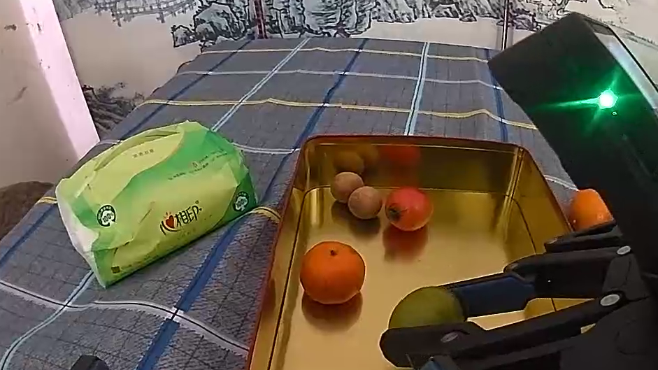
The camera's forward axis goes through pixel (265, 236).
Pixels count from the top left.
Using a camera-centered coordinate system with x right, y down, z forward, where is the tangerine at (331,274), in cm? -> (3.8, 1.8, 24.1)
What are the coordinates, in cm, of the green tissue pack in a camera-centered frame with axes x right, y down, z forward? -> (-7.1, -3.7, 28.8)
